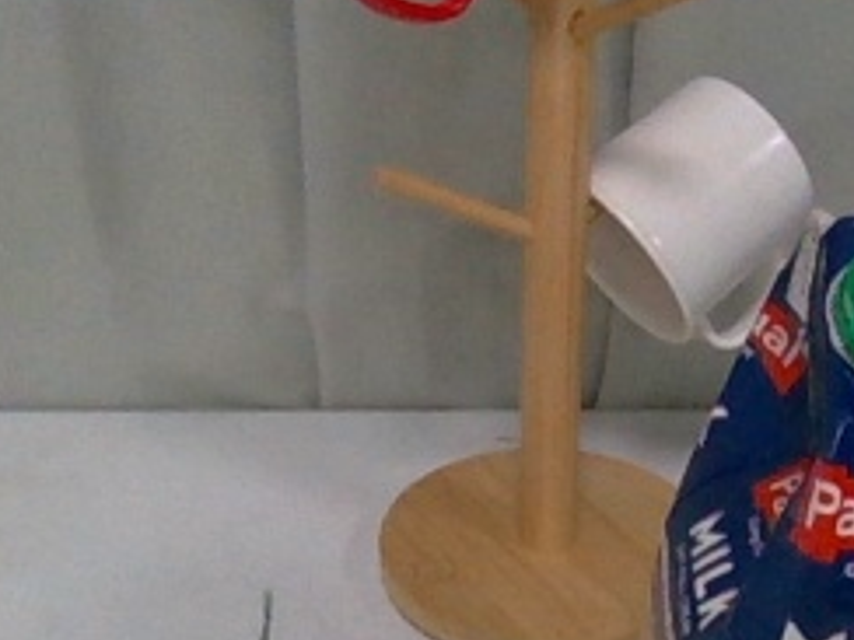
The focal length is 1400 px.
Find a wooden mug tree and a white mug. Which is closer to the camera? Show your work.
Wooden mug tree: pixel (516, 550), depth ~ 52.0 cm
White mug: pixel (705, 201), depth ~ 45.8 cm
Compare the depths: 45.8 < 52.0
Closer to the camera: white mug
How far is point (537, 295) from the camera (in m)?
0.464
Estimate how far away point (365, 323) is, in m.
0.589
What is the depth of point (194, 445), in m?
0.607
